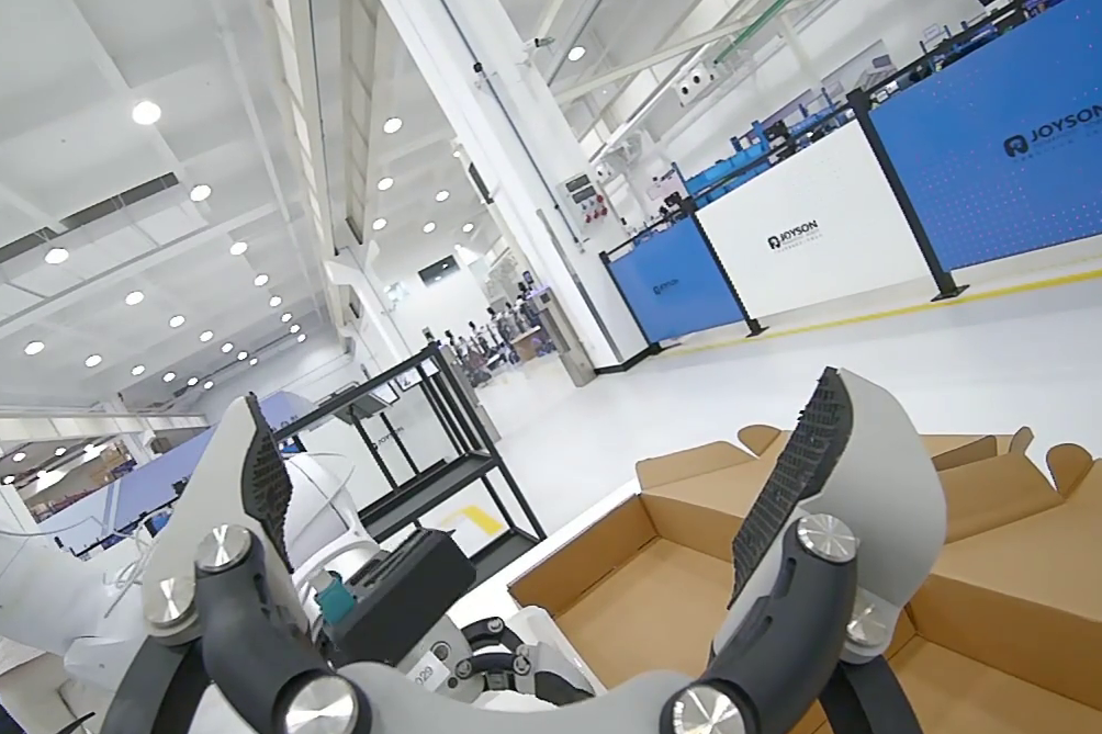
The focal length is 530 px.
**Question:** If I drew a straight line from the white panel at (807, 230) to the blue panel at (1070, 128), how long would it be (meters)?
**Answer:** 1.2

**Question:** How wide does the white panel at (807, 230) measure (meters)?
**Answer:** 1.0

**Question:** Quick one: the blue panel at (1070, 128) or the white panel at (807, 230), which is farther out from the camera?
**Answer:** white panel

